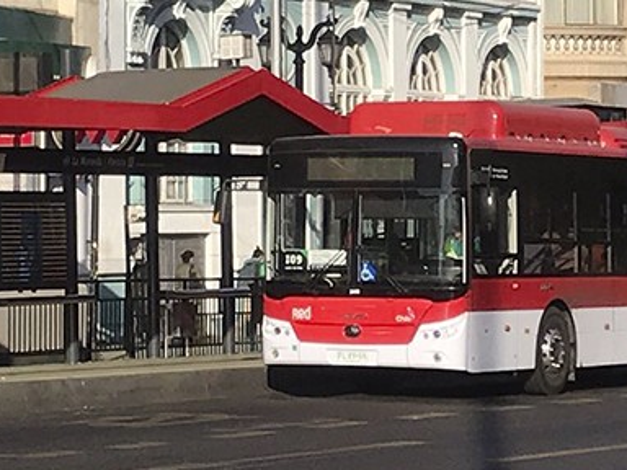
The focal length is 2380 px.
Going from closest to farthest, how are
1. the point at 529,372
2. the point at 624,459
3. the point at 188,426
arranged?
the point at 624,459
the point at 188,426
the point at 529,372

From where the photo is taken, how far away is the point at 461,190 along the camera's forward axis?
81.3 feet

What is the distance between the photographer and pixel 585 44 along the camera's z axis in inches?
1989

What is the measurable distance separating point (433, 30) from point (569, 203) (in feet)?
61.9

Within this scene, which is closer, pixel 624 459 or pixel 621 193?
pixel 624 459

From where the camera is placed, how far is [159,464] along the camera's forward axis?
17.8 m

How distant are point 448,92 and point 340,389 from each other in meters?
18.7

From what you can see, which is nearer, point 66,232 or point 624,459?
point 624,459

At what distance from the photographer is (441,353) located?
24671mm

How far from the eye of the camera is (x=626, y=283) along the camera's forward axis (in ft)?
90.7

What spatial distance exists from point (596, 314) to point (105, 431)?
781 cm

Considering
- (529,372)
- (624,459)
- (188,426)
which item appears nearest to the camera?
(624,459)

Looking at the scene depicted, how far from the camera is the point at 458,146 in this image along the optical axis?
24809mm

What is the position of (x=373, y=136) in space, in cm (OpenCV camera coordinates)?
(64, -106, 2537)

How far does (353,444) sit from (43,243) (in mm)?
8917

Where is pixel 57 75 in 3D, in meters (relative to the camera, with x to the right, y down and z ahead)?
(-3.81, -2.37, 35.43)

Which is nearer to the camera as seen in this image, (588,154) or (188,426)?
(188,426)

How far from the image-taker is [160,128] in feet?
85.8

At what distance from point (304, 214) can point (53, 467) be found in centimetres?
840

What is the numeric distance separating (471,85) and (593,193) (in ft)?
62.8

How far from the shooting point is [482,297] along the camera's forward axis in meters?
24.9

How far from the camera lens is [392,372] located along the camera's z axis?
95.5 ft

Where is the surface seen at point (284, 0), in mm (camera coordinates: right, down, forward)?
(-493, -4047, 41043)
